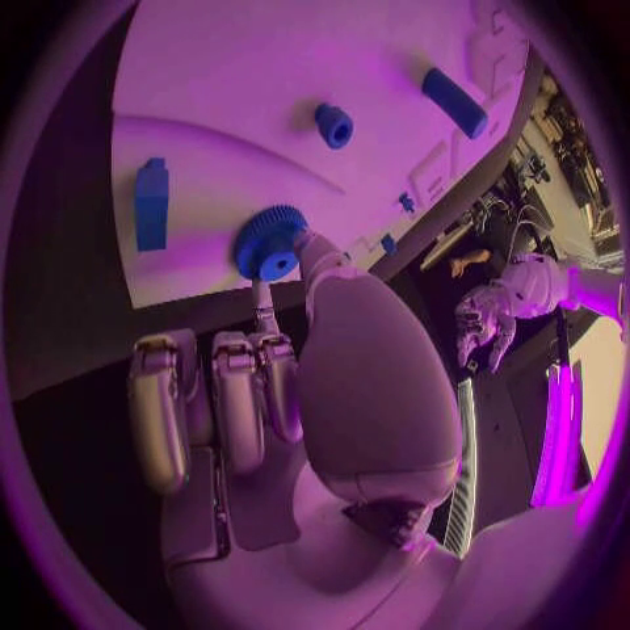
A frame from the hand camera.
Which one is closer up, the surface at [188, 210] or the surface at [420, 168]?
the surface at [188, 210]
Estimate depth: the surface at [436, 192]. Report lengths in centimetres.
around 19.3 cm
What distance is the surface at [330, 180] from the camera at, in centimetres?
around 10.1 cm
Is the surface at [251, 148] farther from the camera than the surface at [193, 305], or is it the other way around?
the surface at [193, 305]
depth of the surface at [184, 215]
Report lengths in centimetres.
around 7.4 cm
